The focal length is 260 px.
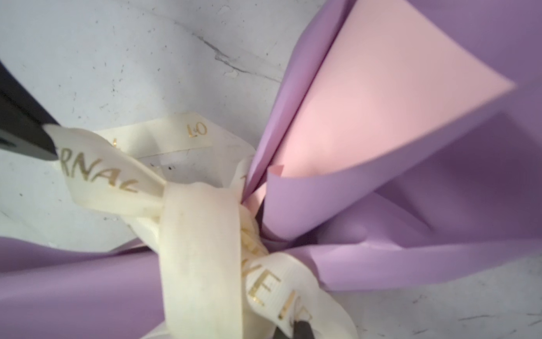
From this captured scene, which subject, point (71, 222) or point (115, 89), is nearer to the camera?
point (71, 222)

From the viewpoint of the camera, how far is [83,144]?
0.325 feet

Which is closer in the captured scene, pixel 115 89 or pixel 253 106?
pixel 253 106

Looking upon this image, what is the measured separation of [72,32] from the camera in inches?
9.63

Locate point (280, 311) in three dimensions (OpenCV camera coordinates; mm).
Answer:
(3, 43, 82)

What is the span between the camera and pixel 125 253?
0.321 ft

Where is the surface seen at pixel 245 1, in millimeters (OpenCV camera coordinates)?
(-20, -126, 223)

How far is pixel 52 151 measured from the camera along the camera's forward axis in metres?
0.115

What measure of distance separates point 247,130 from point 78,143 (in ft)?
0.354

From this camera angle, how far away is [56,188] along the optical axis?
0.677ft

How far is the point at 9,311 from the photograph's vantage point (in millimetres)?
86

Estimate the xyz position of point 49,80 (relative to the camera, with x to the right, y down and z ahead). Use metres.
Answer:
(-0.181, -0.067, 0.235)

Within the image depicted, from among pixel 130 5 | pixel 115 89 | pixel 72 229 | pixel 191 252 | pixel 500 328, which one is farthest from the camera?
pixel 130 5

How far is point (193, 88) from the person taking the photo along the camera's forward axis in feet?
0.687

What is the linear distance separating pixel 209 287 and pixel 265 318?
2.2cm

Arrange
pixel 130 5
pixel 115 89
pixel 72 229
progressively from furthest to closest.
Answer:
pixel 130 5, pixel 115 89, pixel 72 229

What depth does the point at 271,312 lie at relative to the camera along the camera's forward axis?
81mm

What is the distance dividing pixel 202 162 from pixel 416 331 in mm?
169

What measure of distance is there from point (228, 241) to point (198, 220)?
1.2cm

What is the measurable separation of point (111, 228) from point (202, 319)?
0.470 feet

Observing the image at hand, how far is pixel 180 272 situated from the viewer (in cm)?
8.1

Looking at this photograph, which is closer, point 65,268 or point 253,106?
point 65,268
